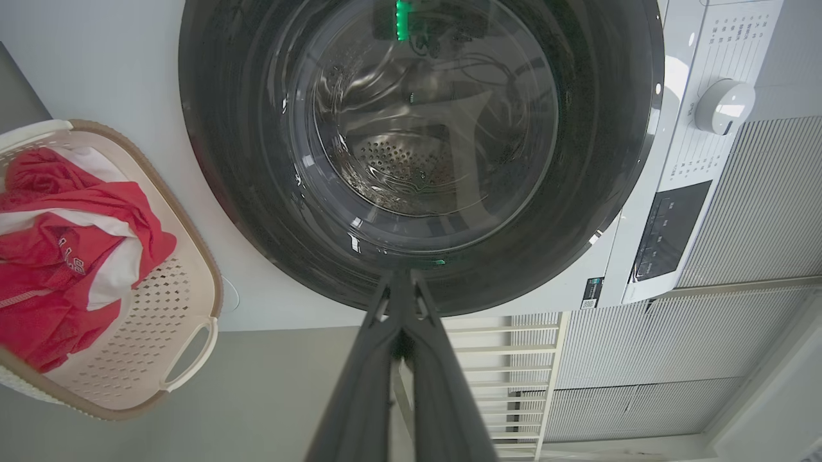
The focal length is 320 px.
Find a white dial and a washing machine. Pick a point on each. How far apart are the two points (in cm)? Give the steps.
White dial: pixel (726, 103), depth ≈ 30.8 cm
Washing machine: pixel (478, 142), depth ≈ 37.3 cm
Difference across the image ≈ 24.8 cm
Depth difference = 37.3 - 30.8 = 6.5 cm
Total distance = √(difference across the image² + depth difference²) = √(24.8² + 6.5²) = 25.6 cm
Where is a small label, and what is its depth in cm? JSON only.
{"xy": [594, 283], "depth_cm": 45.1}
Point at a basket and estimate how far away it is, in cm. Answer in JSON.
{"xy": [110, 382], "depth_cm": 34.6}
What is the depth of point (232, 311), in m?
0.536
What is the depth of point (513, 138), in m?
0.359
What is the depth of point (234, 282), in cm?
49.8
